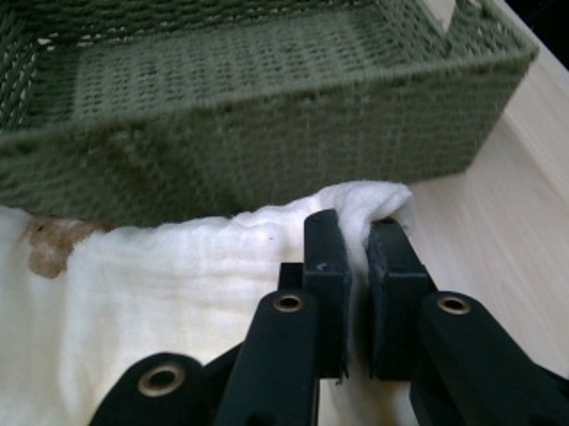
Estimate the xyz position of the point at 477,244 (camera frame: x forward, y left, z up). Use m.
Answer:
(0.283, -0.146, -0.024)

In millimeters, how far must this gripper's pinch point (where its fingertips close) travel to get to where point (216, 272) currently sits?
37

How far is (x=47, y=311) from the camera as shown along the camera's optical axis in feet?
0.326

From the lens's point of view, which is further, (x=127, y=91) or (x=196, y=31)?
(x=196, y=31)

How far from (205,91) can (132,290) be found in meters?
0.321

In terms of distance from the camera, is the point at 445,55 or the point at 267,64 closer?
the point at 445,55

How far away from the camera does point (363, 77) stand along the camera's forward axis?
212 mm

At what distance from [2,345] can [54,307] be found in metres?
0.012

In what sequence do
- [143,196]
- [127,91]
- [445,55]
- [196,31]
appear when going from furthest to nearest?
[196,31] → [127,91] → [445,55] → [143,196]

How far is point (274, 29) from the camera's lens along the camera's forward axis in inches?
17.17

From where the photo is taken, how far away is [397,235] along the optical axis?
0.084m

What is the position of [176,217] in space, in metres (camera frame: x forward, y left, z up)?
(0.282, 0.076, -0.003)

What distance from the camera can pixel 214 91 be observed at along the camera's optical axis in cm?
38.6

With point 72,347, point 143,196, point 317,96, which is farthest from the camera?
point 143,196

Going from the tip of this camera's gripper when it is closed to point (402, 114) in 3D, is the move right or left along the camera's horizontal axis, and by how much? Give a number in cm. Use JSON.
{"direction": "right", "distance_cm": 5.9}

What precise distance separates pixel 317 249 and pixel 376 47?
39.3 cm

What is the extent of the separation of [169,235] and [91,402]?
42mm

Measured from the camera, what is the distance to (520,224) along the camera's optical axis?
289 millimetres

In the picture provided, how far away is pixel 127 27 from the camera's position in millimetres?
421

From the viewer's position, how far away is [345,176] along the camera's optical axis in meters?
0.283

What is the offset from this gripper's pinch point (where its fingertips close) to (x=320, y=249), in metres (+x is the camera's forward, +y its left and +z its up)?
(-0.032, 0.008, -0.001)

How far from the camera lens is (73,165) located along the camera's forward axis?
22.1 cm

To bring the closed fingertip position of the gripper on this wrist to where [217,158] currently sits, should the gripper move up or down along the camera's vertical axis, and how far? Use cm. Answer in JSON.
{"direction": "up", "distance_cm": 4.0}

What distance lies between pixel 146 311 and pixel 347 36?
407 millimetres

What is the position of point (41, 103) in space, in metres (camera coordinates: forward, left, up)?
(0.385, 0.233, 0.106)

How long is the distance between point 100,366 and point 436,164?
0.886ft
